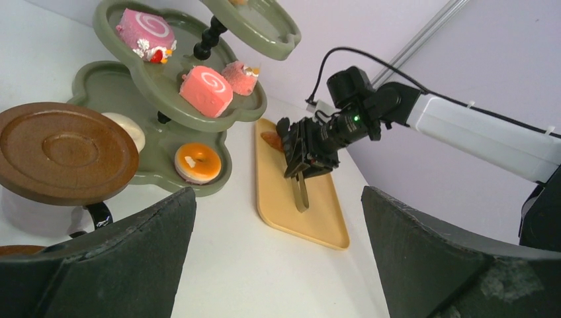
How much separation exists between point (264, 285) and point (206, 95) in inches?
10.57

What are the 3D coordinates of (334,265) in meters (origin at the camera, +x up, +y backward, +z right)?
(-0.194, -0.519, 0.096)

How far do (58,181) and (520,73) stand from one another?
2.947 feet

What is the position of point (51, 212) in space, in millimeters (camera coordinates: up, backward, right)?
(-47, -248, -203)

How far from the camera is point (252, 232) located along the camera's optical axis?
1.471 ft

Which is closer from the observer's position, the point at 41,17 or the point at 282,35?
the point at 282,35

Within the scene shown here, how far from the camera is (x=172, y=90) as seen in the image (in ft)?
1.097

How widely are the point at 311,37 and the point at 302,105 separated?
9.13 inches

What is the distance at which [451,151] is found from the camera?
2.491 feet

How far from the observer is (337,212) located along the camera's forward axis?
637 millimetres

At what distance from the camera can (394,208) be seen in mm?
111

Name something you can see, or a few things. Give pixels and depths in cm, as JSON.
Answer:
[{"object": "stand", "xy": [219, 179], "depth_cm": 45.9}, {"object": "tray", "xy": [331, 232], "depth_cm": 57.8}, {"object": "brown saucer", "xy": [62, 152], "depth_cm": 24.3}]

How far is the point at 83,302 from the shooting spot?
0.065m

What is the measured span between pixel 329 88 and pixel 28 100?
44.3 cm

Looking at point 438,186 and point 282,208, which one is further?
point 438,186

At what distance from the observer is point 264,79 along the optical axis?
2.548 ft

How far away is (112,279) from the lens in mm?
76
